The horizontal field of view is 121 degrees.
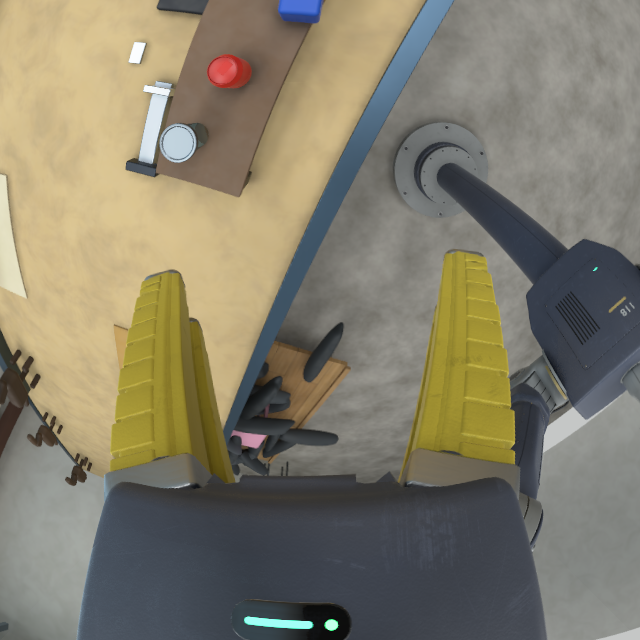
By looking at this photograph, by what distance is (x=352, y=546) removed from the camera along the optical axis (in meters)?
0.041

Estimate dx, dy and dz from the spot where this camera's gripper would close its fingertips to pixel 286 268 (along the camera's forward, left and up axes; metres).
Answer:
(0.668, 0.087, 0.127)

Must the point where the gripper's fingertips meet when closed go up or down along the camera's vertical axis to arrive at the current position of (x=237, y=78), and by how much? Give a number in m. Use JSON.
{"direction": "up", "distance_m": 0.365}

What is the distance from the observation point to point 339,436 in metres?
3.324

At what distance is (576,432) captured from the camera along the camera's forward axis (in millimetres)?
3917

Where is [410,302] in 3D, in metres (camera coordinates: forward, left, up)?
(2.012, -0.618, 0.120)

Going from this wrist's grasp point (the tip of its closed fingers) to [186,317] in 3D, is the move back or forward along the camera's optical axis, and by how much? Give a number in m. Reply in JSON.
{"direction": "back", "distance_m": 0.029}

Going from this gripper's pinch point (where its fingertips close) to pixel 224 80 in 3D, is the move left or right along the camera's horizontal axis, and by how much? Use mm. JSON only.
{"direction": "left", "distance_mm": 145}

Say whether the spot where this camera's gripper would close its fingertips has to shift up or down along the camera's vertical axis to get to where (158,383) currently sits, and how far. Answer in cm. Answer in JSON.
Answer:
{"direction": "down", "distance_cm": 3.1}

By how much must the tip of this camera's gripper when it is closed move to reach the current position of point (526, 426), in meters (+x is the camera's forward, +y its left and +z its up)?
(0.233, -0.327, -0.179)

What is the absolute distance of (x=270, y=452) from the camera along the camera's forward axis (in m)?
3.016

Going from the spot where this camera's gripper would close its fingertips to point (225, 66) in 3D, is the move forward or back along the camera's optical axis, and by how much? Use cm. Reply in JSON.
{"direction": "forward", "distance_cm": 19.0}

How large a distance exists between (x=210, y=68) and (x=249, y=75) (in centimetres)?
8.4

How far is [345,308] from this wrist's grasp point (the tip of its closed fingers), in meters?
1.914

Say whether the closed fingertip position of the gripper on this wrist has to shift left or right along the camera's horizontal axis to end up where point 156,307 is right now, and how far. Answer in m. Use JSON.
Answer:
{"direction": "left", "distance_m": 0.061}

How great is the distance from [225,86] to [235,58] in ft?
0.166

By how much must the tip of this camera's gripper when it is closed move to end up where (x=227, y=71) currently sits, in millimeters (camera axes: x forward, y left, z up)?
(197, 139, 370)

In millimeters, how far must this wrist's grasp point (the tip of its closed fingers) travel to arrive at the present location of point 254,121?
503

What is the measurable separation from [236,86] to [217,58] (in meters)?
0.072

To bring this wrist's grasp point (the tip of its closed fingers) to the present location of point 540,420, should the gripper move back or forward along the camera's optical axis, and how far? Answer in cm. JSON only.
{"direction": "forward", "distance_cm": 27.2}
